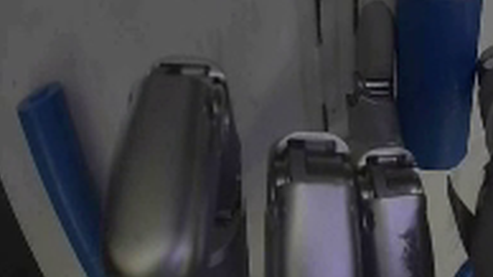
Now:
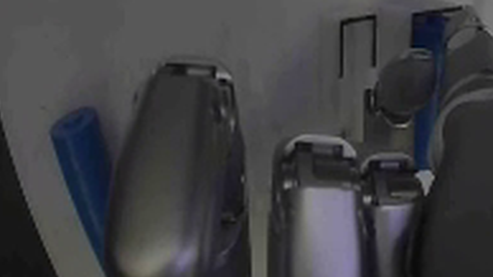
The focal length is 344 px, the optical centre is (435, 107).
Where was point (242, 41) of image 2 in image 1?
[214, 11]
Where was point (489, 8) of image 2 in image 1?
out of view
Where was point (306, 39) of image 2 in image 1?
[283, 7]
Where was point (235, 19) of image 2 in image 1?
out of view
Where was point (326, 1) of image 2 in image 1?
out of view
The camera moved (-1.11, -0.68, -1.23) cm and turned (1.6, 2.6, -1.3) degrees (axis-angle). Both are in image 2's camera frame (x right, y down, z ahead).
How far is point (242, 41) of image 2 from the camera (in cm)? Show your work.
Match in image 1: (214, 11)
Lens distortion: too large to triangulate
Depth by eye: about 11.4 cm
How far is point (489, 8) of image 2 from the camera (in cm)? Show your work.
Match in image 1: out of view, so can't triangulate
Depth by eye: about 23.1 cm
